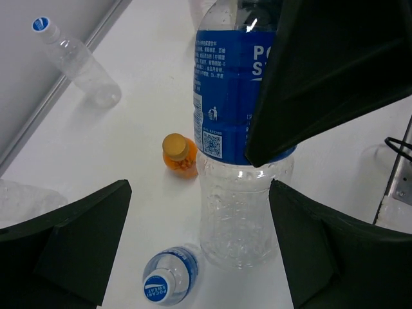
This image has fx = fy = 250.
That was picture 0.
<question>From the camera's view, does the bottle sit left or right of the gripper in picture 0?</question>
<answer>Left</answer>
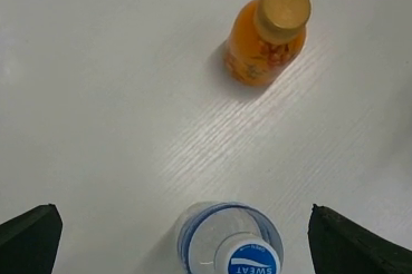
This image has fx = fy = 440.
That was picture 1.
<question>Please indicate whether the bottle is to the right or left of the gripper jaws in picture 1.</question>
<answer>Right</answer>
